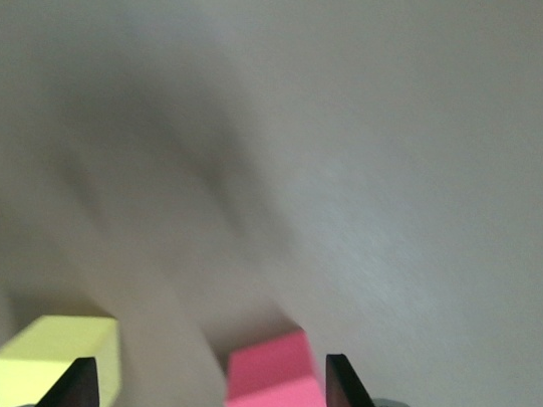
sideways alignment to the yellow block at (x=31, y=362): left by 4.6 inches
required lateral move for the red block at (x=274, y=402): right
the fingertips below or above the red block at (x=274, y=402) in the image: above
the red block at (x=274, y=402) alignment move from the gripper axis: right by 1.3 inches, down by 2.3 inches
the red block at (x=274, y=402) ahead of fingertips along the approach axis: 2.5 inches
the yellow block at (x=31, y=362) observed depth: 9.3 inches
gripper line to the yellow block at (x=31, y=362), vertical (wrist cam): down by 1.5 inches
